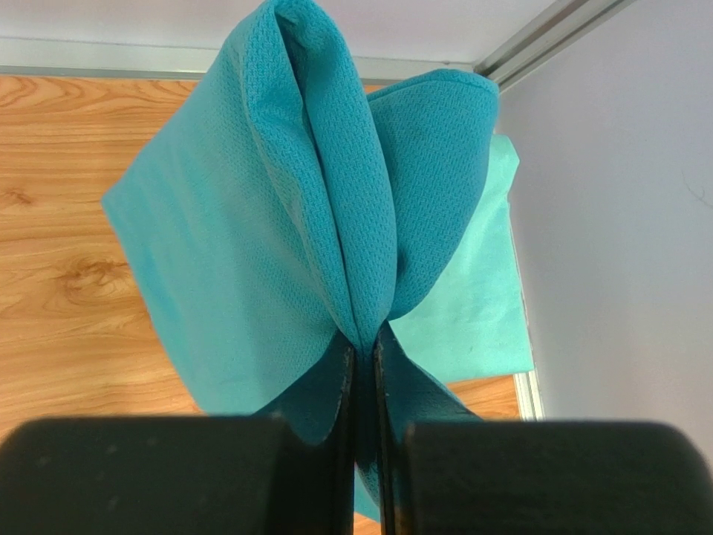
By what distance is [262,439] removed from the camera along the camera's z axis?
3.3 cm

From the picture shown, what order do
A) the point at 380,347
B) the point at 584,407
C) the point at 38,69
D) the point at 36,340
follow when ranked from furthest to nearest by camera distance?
1. the point at 584,407
2. the point at 38,69
3. the point at 36,340
4. the point at 380,347

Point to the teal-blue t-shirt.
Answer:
(269,224)

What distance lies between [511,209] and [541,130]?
95mm

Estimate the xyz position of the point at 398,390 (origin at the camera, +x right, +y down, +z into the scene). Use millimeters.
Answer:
(8, 22, 87)

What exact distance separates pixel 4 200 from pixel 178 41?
7.16 inches

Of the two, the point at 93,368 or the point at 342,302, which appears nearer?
the point at 342,302

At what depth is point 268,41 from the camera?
0.112 metres

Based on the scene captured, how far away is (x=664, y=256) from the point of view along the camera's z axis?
0.393 meters

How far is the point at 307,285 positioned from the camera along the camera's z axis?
5.49 inches

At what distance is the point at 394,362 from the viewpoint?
102mm

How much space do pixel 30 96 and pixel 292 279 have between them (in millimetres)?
325

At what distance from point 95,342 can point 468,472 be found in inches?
14.79

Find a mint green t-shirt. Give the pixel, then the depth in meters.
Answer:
(464, 301), 0.397 meters

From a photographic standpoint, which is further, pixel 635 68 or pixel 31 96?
pixel 635 68

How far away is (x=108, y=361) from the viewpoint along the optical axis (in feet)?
1.151

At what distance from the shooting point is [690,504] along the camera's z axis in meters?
0.029

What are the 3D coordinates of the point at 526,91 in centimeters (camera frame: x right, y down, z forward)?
(18.6, -19.1, 51.2)

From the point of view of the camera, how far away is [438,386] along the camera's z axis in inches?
3.53
